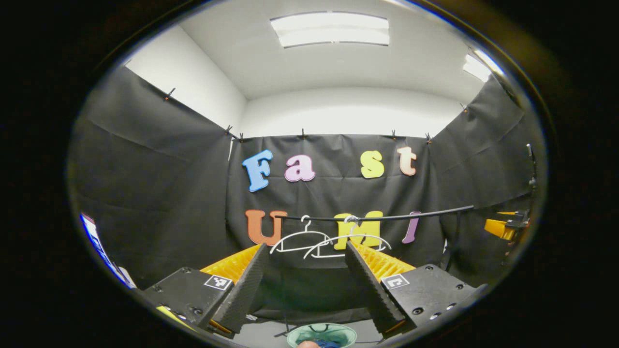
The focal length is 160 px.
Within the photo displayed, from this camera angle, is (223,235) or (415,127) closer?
(223,235)

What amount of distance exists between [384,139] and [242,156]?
45.04 inches

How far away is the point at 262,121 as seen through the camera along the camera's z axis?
79.94 inches

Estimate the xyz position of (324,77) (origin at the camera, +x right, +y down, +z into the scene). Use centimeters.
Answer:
(22.4, -166.2, 183.4)

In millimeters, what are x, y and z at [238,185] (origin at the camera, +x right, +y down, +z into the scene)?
(-528, 75, 1061)

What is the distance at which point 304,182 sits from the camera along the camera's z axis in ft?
3.429

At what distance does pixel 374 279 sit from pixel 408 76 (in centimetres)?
259.3

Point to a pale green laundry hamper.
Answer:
[295, 336]

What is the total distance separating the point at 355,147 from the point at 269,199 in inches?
29.88

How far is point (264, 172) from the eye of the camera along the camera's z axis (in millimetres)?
1079

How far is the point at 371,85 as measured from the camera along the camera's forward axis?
6.008ft

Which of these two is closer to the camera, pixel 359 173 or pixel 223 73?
pixel 359 173

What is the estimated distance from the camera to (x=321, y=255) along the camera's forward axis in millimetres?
879

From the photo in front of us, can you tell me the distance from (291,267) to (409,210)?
2.990 feet

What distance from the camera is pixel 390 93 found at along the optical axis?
1646 millimetres

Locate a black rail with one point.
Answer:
(383, 218)

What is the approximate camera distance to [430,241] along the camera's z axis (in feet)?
2.399

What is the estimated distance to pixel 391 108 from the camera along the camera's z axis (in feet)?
5.133

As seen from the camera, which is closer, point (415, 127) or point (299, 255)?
point (299, 255)
